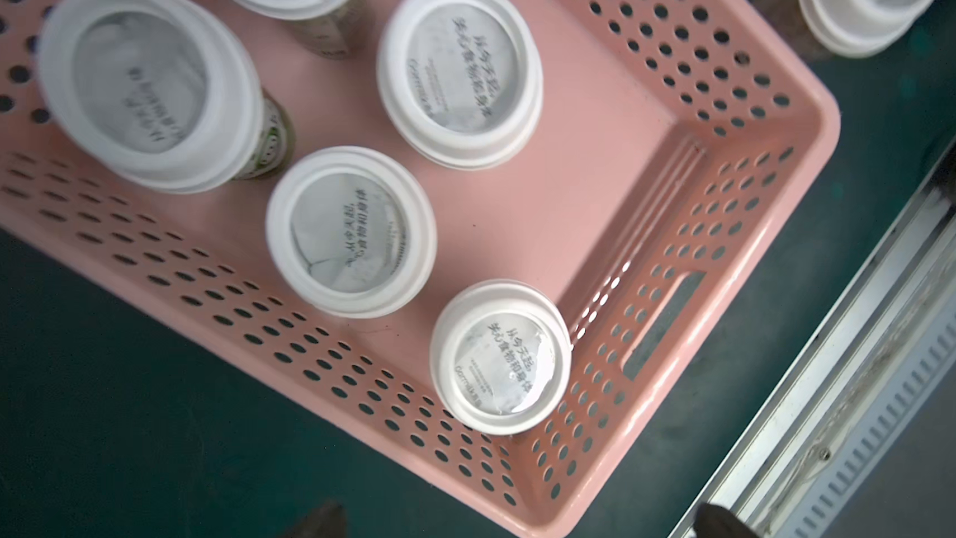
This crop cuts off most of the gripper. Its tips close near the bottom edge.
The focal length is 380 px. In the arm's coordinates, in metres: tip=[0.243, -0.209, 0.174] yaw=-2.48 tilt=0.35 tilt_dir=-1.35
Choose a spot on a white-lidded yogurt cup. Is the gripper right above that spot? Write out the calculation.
White-lidded yogurt cup: pixel (457, 53)
Going straight down, the gripper lands at: (493, 399)
Error right in the image: about -0.012 m
Error up in the image: about 0.139 m
Image right, in the arm's axes = (cos(yaw), sin(yaw)) = (cos(-2.48), sin(-2.48)) = (-0.789, -0.614)
Image up, in the arm's axes = (-sin(yaw), cos(yaw)) = (0.614, -0.789)
Move = error right * image right + error up * image up = -0.012 * (-0.789, -0.614) + 0.139 * (0.614, -0.789) = (0.095, -0.102) m
Goal = tip + move = (0.243, -0.209) + (0.095, -0.102) = (0.338, -0.311) m
Length of the move = sqrt(0.095^2 + (-0.102)^2) = 0.139 m
Lined up (within 0.02 m)? 0.139 >= 0.02, so no
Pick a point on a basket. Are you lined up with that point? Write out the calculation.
Basket: pixel (636, 211)
Going straight down, the gripper lands at: (493, 399)
Error right in the image: about 0.104 m
Error up in the image: about 0.090 m
Image right, in the arm's axes = (cos(yaw), sin(yaw)) = (cos(-2.48), sin(-2.48)) = (-0.789, -0.614)
Image up, in the arm's axes = (-sin(yaw), cos(yaw)) = (0.614, -0.789)
Move = error right * image right + error up * image up = 0.104 * (-0.789, -0.614) + 0.090 * (0.614, -0.789) = (-0.027, -0.135) m
Goal = tip + move = (0.243, -0.209) + (-0.027, -0.135) = (0.216, -0.344) m
Length of the move = sqrt((-0.027)^2 + (-0.135)^2) = 0.138 m
Lined up (within 0.02 m)? 0.138 >= 0.02, so no
